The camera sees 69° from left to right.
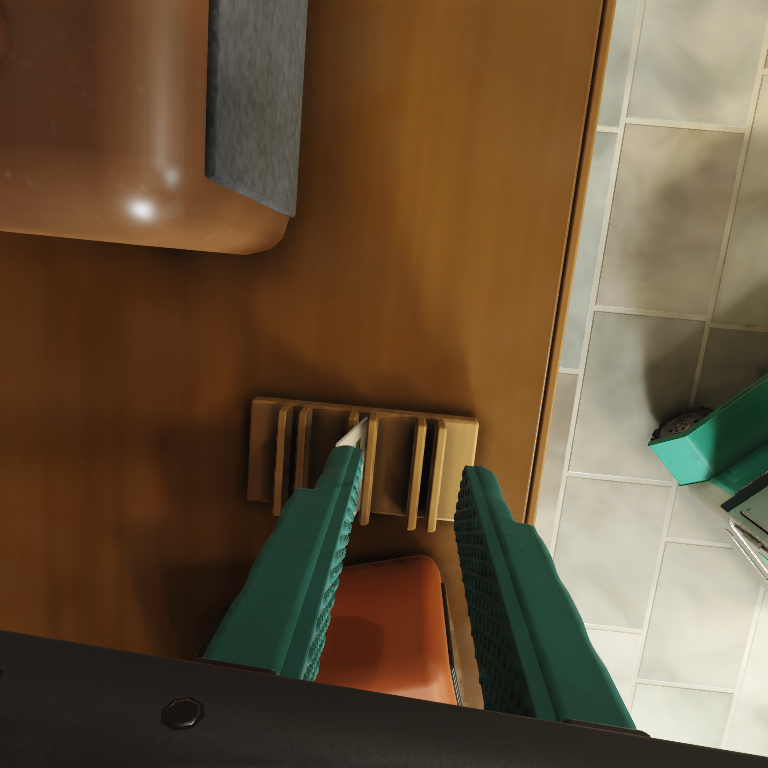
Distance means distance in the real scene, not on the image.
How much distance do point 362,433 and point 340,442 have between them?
0.122ft

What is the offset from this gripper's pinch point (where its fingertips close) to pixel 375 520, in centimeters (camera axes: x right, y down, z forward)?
(-1.4, 3.8, 10.3)

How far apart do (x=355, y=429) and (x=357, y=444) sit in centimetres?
1.0

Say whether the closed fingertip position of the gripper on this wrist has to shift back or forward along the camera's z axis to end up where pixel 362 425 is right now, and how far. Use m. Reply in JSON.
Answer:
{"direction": "forward", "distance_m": 0.070}

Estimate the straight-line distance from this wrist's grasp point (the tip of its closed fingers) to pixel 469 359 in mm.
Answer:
104

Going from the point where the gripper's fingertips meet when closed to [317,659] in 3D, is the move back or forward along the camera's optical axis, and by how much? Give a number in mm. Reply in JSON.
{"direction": "back", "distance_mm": 93}

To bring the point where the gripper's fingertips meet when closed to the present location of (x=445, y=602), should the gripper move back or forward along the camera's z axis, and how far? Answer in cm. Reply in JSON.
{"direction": "forward", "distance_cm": 6.8}

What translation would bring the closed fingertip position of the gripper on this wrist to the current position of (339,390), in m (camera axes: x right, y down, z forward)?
(-0.033, -0.034, 0.090)

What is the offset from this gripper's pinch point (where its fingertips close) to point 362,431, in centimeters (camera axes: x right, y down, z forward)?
(-2.0, -1.4, 7.1)

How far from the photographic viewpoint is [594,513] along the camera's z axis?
3.478 ft

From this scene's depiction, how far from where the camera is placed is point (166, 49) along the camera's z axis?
0.13 m

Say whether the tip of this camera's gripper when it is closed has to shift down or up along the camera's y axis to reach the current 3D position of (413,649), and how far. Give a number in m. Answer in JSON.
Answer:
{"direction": "down", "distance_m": 0.071}

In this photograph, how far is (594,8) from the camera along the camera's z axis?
0.25m

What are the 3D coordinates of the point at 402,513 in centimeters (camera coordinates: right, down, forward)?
(1.0, 6.9, 29.6)

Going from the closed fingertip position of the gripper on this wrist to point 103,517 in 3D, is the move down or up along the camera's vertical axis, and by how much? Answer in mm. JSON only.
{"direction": "down", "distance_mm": 37}

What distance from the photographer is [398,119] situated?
0.27 metres

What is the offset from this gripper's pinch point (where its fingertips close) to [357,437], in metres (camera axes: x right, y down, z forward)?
(-0.022, -0.012, 0.063)

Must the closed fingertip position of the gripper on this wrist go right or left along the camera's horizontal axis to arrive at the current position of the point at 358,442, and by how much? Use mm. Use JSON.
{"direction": "left", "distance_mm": 21}

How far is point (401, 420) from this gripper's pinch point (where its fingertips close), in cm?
8.3
